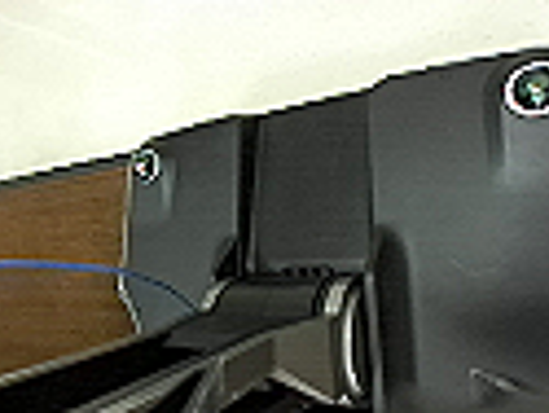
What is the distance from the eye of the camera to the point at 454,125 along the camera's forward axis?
0.414 meters

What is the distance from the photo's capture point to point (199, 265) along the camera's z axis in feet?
1.863

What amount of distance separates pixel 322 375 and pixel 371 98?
310 mm

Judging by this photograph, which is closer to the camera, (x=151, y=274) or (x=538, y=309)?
(x=538, y=309)

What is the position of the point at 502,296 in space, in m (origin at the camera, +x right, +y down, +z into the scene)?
(0.223, 0.088, 0.374)

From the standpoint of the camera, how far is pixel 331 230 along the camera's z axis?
50.2 cm

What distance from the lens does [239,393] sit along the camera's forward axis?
0.861 ft

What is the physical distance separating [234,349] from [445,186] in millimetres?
278

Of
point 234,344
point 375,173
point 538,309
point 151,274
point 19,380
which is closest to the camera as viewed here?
point 19,380

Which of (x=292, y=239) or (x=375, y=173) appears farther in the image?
(x=292, y=239)

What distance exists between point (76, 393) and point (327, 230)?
334 mm

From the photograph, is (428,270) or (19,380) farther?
(428,270)

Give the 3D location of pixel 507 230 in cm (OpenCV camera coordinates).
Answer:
(23.1, 2.4, 38.0)

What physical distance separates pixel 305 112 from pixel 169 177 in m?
0.233

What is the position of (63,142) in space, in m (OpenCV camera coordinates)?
(-0.587, -0.179, 1.144)

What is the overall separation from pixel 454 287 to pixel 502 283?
4.5 cm

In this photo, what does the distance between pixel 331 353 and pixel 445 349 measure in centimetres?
12.5

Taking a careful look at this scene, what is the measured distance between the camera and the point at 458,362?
38.2cm

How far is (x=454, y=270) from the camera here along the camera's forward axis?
396 mm

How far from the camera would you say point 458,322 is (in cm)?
38.7

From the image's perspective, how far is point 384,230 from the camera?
0.434 m

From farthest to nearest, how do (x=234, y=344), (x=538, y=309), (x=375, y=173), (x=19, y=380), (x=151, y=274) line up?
(x=151, y=274) → (x=375, y=173) → (x=538, y=309) → (x=234, y=344) → (x=19, y=380)

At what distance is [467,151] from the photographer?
405 millimetres
